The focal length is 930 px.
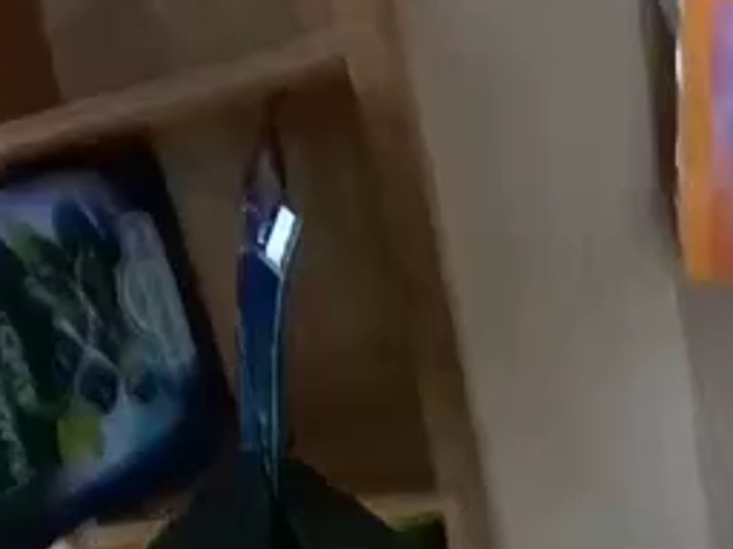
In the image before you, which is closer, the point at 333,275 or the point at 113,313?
the point at 113,313

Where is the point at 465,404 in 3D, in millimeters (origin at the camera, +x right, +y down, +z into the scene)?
(20, 28, 206)

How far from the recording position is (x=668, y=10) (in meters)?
0.188

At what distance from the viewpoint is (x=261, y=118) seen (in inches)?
7.62

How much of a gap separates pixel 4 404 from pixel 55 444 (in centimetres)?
1.3

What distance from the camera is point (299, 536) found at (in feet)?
0.272

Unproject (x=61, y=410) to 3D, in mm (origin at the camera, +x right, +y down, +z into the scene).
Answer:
(-52, 23, 150)

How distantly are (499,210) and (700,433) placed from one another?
0.061 metres

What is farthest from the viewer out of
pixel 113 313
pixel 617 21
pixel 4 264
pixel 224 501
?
pixel 617 21

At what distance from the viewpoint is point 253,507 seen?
0.088 metres

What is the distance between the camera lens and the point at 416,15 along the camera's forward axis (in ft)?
0.638

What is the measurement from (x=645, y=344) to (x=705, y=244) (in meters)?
0.027

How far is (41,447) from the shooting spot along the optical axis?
0.475 feet

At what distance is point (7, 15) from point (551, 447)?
14.3cm

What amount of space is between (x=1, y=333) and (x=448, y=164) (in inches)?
3.88

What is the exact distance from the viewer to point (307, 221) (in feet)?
0.654

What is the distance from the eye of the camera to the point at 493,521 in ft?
0.686

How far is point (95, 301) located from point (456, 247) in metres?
0.078

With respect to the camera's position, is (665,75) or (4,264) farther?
(665,75)

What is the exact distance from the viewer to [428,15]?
194mm

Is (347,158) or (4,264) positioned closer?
(4,264)

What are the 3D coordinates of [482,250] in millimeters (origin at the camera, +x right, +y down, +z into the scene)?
(23, -5, 200)

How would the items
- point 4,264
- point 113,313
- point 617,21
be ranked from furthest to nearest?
point 617,21
point 113,313
point 4,264
